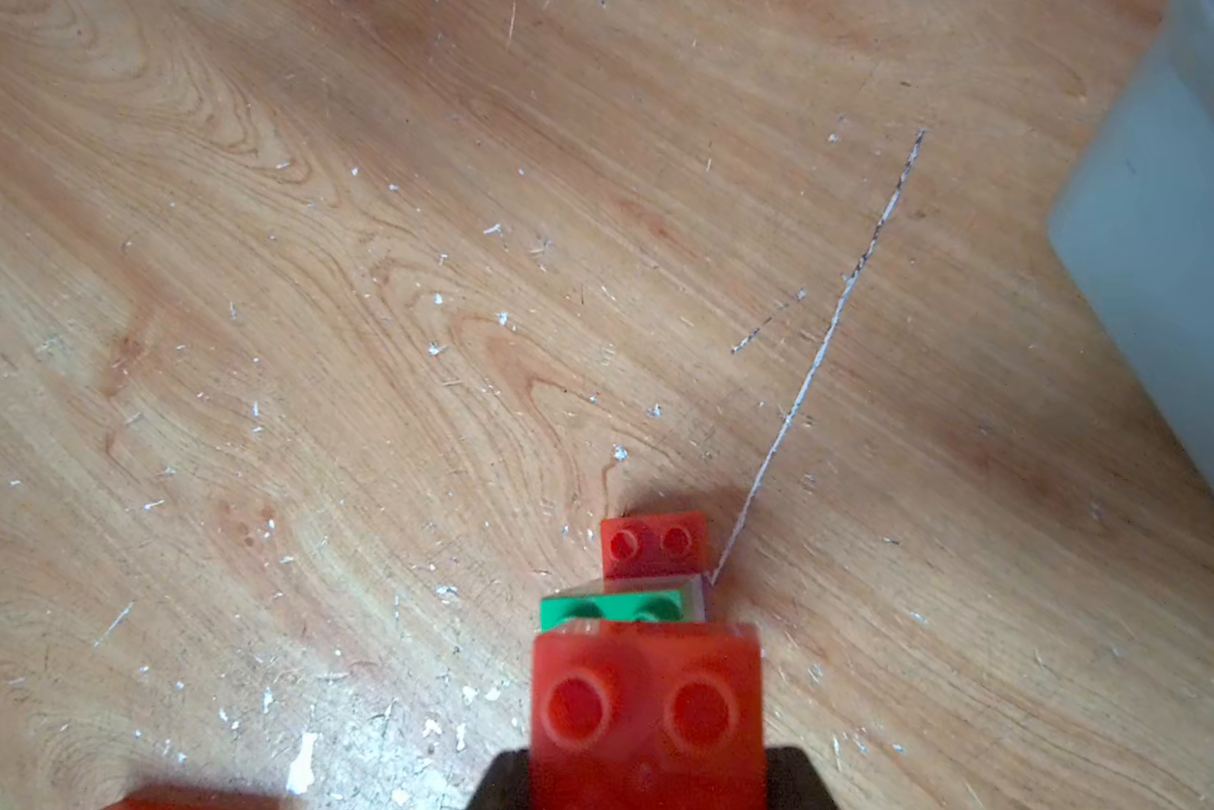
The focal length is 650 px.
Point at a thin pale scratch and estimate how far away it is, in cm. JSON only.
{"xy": [898, 184], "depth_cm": 22.3}
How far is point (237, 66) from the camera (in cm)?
28.0
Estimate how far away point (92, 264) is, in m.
0.277
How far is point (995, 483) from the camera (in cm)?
20.4
